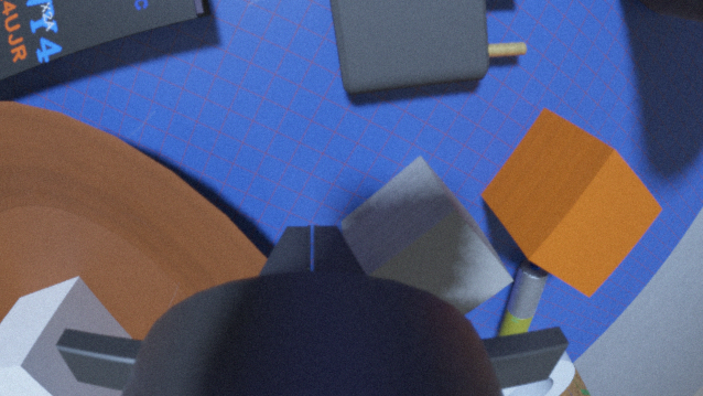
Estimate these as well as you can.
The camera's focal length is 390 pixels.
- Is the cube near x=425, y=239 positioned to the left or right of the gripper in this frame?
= right
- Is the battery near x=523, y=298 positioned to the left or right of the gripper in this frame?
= right
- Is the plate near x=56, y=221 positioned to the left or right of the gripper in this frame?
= left
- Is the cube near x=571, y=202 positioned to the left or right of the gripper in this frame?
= right
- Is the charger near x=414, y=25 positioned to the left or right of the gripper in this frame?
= right
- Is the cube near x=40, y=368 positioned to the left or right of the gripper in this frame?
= left
